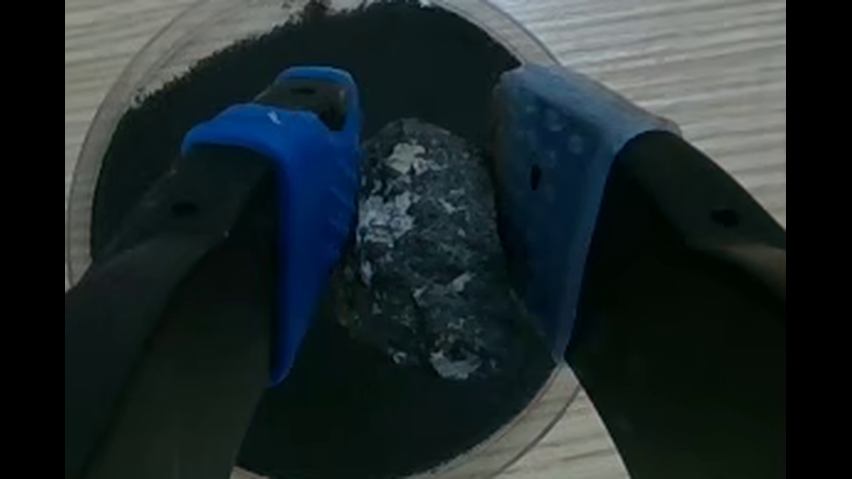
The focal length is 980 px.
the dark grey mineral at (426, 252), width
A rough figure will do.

I'd say 25 millimetres.

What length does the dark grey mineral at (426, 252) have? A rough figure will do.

38 millimetres or so.

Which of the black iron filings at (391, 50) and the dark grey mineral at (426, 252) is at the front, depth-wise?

The dark grey mineral.

